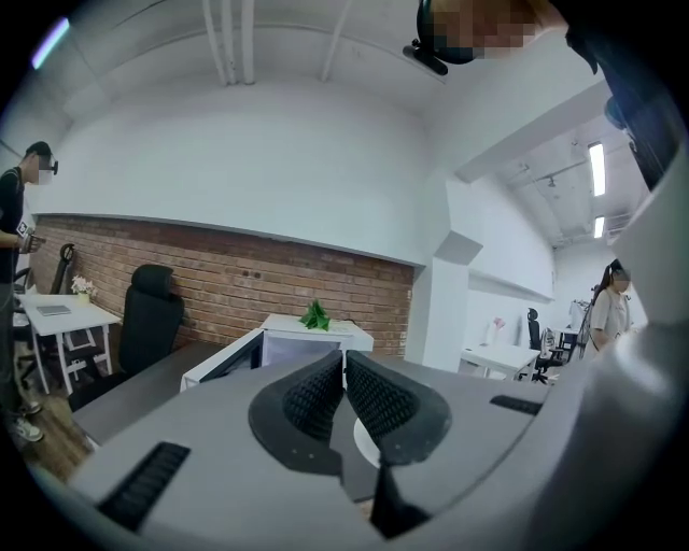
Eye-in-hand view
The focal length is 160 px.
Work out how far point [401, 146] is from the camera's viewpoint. I'd estimate 113.7 cm.
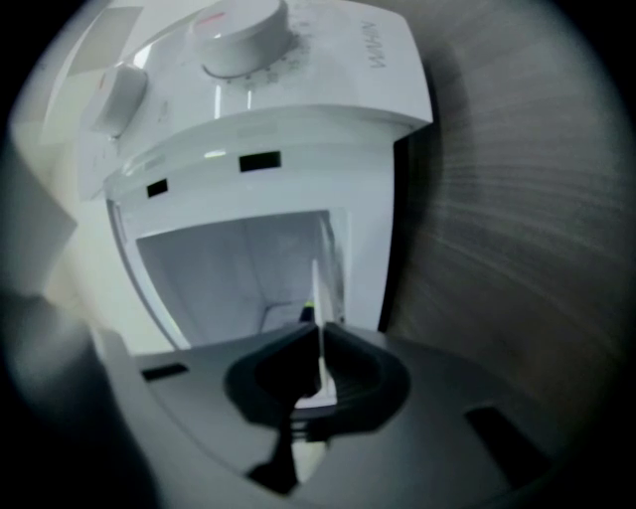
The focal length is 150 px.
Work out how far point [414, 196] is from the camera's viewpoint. I'd estimate 8.5 cm.
